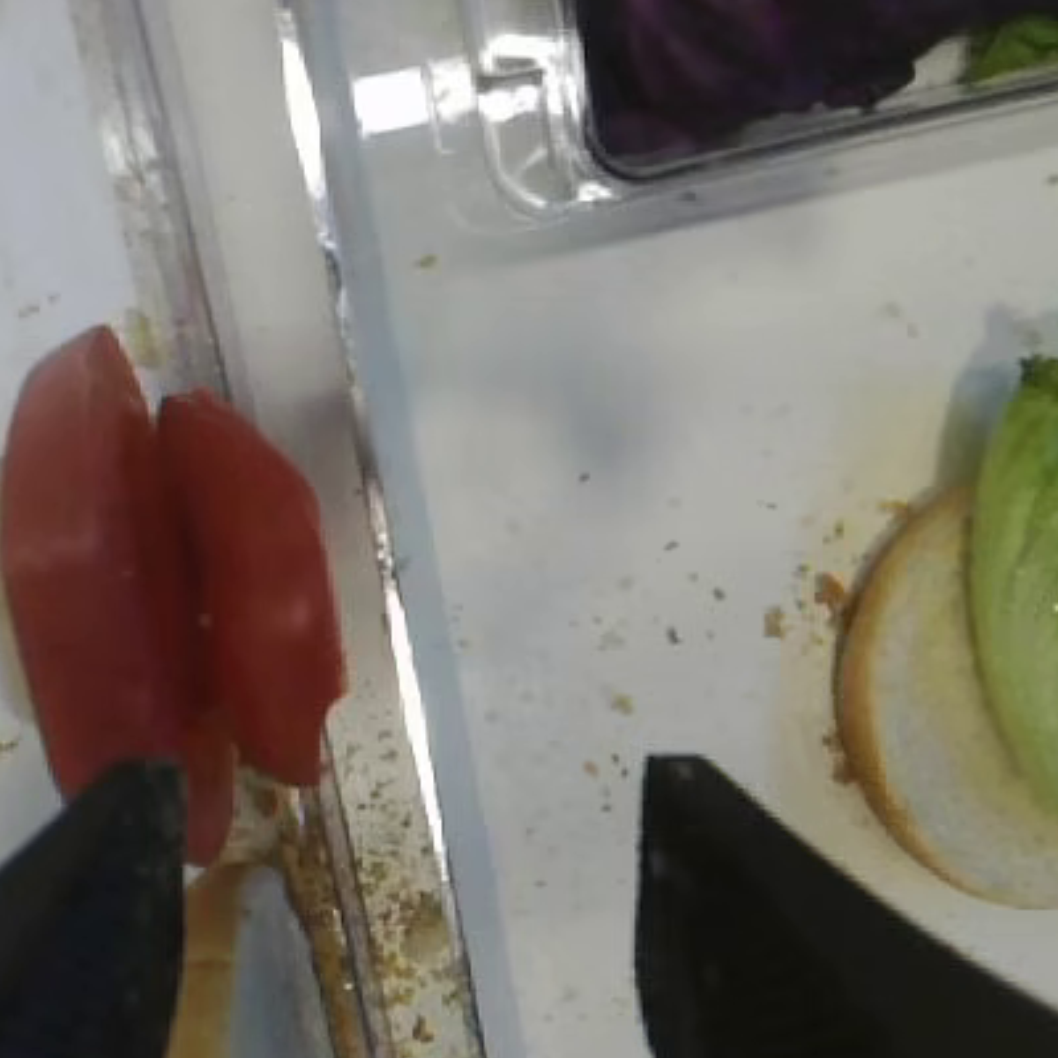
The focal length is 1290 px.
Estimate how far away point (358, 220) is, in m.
0.235
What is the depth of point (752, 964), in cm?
8.8
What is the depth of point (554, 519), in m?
0.246
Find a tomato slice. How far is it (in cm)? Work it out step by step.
Position in the image: (244, 501)
Edge pixels: (223, 402), (305, 785)
Apparent size = sqrt((305 - 223)**2 + (785 - 402)**2) = 392 px
Physical size ~ 5.6 cm
Distance = focal length * physical size / apparent size = 1290 * 5.6 / 392 = 18.4 cm
